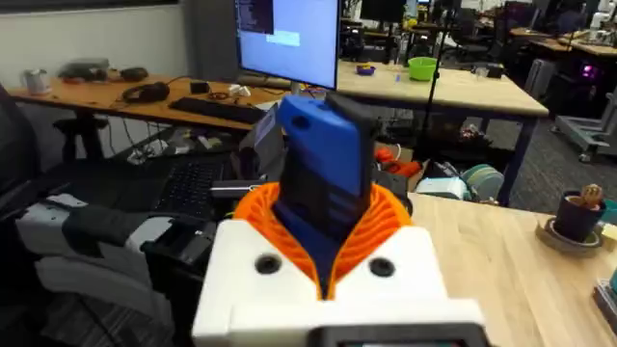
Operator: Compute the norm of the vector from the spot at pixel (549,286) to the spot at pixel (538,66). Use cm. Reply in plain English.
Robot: The real-world distance between the spot at pixel (549,286) and the spot at pixel (538,66) is approximately 478.1 centimetres.
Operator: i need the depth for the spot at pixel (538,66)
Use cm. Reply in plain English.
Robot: The z-distance from the camera to the spot at pixel (538,66) is 446.9 centimetres.
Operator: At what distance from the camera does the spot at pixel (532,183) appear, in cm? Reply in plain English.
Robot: The range from the camera to the spot at pixel (532,183) is 278.8 centimetres.
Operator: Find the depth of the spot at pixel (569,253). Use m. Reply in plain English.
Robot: The z-distance from the camera to the spot at pixel (569,253) is 0.720 metres.
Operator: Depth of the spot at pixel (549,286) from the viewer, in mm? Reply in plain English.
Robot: The depth of the spot at pixel (549,286) is 642 millimetres.
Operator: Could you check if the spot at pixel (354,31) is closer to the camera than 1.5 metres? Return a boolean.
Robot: False
